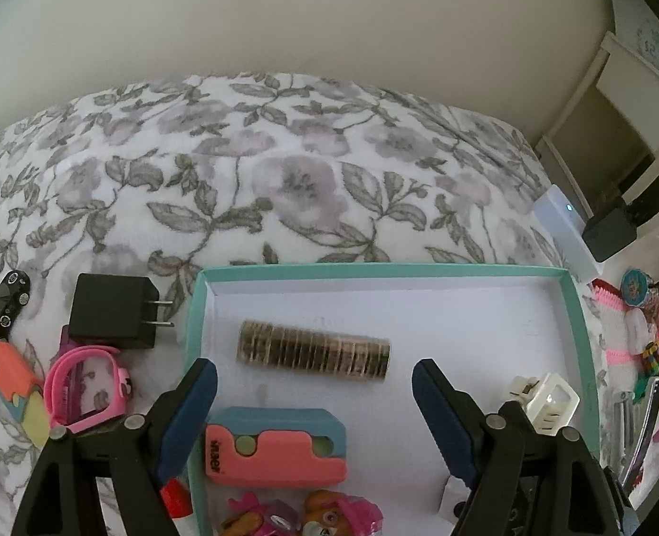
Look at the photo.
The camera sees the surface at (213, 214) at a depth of 19.5 cm.
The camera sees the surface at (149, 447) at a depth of 5.7 cm.
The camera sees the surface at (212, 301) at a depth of 16.0 cm.
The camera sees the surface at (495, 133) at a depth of 33.6 cm.
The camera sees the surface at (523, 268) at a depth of 18.7 cm.
